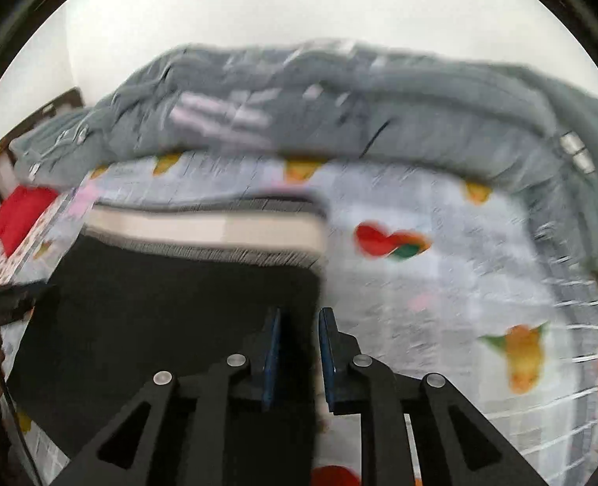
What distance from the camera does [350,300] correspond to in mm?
188

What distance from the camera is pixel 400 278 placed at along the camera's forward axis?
0.646ft

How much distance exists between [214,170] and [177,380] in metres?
0.318

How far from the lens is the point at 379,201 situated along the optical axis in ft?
0.882

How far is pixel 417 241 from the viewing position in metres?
0.224

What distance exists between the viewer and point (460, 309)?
165mm

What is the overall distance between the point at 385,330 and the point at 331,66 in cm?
29.0

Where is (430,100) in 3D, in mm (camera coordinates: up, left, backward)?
(163, -147, -207)

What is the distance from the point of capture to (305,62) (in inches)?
9.55

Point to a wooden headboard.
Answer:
(29, 121)

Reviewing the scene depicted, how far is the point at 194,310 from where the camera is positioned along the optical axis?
14.0 cm

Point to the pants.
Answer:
(170, 300)

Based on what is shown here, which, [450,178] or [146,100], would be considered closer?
[450,178]

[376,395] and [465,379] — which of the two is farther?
[465,379]

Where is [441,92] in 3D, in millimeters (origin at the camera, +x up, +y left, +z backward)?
(169, -156, -196)

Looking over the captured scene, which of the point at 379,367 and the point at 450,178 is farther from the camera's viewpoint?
the point at 450,178

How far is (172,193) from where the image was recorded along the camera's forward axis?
0.321 m

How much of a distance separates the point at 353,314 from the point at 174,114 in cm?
35.8

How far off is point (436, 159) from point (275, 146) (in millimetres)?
204
